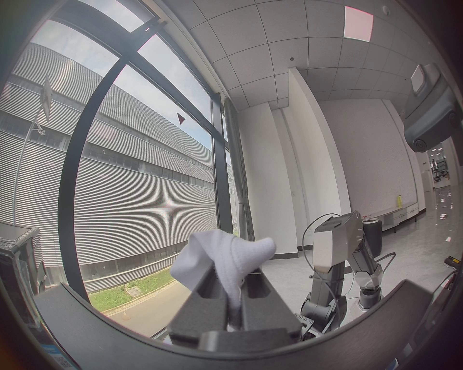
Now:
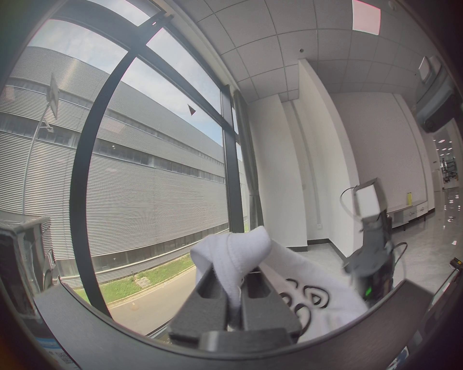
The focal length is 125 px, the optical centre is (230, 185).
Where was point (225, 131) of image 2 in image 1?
[214, 139]
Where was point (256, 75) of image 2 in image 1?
[247, 84]
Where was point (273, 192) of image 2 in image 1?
[262, 198]
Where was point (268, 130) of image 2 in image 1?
[257, 138]
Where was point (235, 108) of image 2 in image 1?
[225, 116]
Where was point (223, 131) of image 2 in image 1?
[213, 138]
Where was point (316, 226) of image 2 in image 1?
[306, 232]
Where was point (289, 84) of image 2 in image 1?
[279, 93]
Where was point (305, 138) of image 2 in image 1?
[294, 146]
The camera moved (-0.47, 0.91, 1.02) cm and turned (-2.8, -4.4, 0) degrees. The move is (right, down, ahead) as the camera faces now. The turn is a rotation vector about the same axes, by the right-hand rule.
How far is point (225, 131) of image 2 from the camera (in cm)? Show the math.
Same point in image 1: (214, 139)
Lens distortion: small
With the camera's turn undone = (214, 139) rotated by (2.8, 4.4, 0) degrees = (223, 132)
Shift in x = 223 − 225 = -2 px, too small to triangulate
Depth ≈ 160.0 cm
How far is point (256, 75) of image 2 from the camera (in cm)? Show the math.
Same point in image 1: (247, 84)
Lens distortion: too large to triangulate
Depth ≈ 161.7 cm
